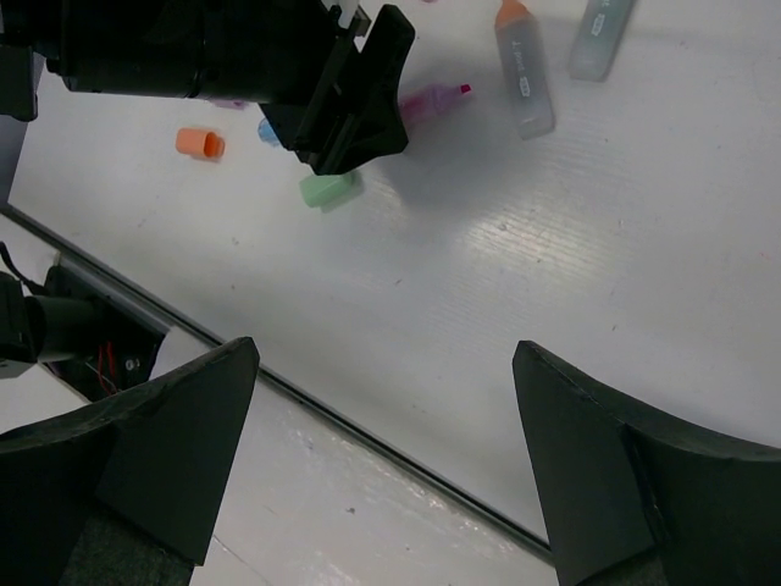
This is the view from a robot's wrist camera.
- end effector tip to the pink highlighter at (435, 100) distance (centimetres): 24.2
- lateral correction for the orange highlighter at (519, 39): right
- jaw tip to the orange cap at (199, 143) distance (centimetres): 35.6
